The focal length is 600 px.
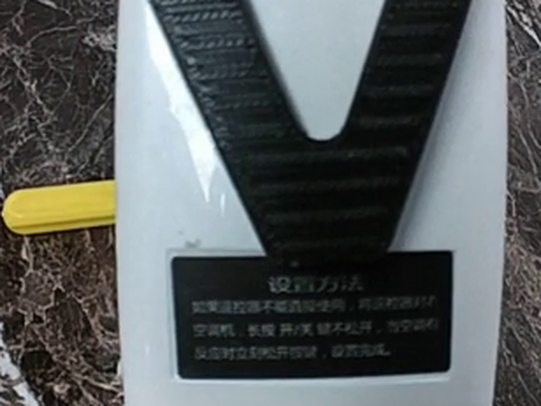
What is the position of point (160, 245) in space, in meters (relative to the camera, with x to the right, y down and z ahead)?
(-0.014, 0.005, 0.076)

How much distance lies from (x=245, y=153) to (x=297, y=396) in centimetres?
3.3

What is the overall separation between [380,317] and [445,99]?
29 mm

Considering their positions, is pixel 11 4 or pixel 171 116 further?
pixel 11 4

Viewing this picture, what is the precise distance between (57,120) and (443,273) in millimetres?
232

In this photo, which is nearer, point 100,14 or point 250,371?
point 250,371

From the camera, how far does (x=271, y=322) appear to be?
0.250 ft

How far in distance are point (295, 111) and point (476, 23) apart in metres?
0.027

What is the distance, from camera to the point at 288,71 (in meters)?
0.069

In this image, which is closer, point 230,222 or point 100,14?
point 230,222

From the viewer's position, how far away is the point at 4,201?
24.4 centimetres

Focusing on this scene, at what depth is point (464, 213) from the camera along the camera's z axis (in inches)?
2.95

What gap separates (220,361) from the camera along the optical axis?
0.252 ft

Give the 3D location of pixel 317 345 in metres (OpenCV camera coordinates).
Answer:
(0.006, 0.018, 0.076)

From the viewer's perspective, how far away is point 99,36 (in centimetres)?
29.4

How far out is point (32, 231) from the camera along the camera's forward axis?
237mm

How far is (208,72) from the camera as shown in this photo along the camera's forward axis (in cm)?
6.7

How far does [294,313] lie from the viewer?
0.249 ft

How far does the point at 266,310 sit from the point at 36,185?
20.5 cm

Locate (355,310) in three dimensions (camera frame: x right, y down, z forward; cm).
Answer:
(1.1, 1.4, 7.6)
